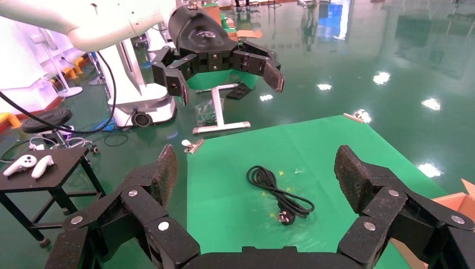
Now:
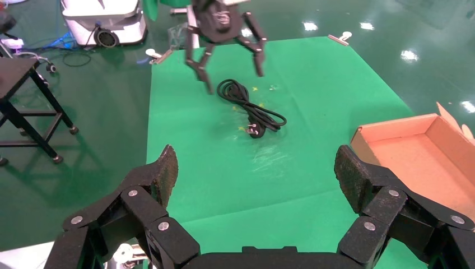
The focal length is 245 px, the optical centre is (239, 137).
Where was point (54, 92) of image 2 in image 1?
[94, 170]
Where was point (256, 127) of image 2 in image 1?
[287, 214]
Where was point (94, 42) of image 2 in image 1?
[131, 124]
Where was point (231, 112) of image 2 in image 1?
[261, 199]
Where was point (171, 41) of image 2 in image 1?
[197, 117]
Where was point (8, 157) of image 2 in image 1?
[51, 237]
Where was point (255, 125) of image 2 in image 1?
[285, 213]
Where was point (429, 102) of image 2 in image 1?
[462, 159]
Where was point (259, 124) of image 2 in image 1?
[289, 211]
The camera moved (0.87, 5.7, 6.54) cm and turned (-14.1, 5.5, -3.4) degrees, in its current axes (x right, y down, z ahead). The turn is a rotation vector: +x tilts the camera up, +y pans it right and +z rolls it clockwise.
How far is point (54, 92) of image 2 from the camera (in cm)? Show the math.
Match in image 1: (94, 170)
Lens distortion: small
With the camera's turn undone = (94, 170) rotated by (14.1, -5.5, 3.4) degrees = (60, 100)
Disparity in y = 100 - 92 = 8 px, too small to triangulate
Depth: about 176.9 cm
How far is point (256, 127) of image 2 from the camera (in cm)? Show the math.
Match in image 1: (287, 214)
Lens distortion: small
With the camera's turn undone = (287, 214) rotated by (14.1, -5.5, 3.4) degrees = (259, 153)
Disparity in y = 153 - 127 = 26 px
Pixels from centre = 153 - 137 = 16 px
Depth = (focal length * move down - pixels from centre * move ahead) / disparity = (245 * 5.7 - 16 * 6.54) / 26 = (1396.5 - 104.64) / 26 = 1291.86 / 26 = 49.7 cm
